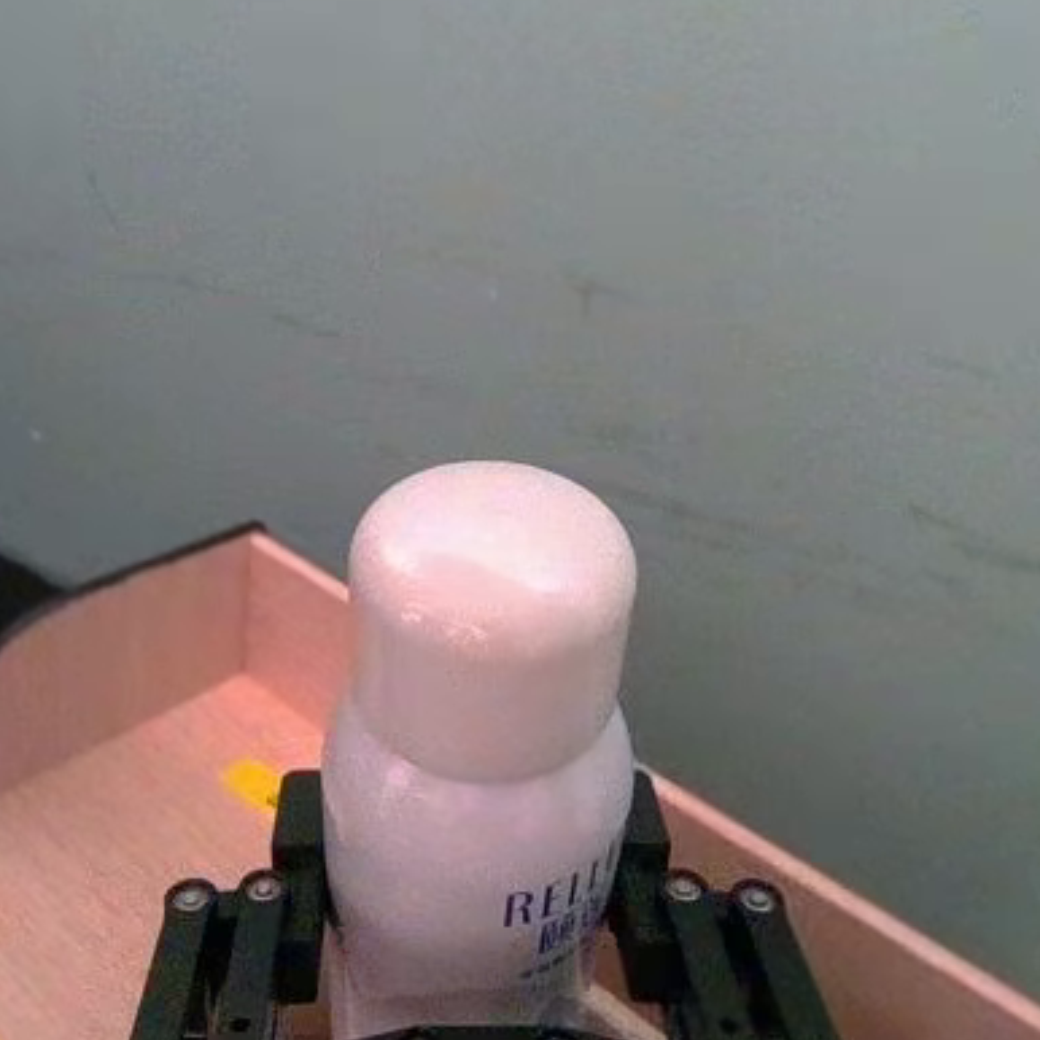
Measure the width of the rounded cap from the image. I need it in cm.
Approximately 3.1cm
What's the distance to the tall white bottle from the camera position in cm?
Approximately 12.1cm
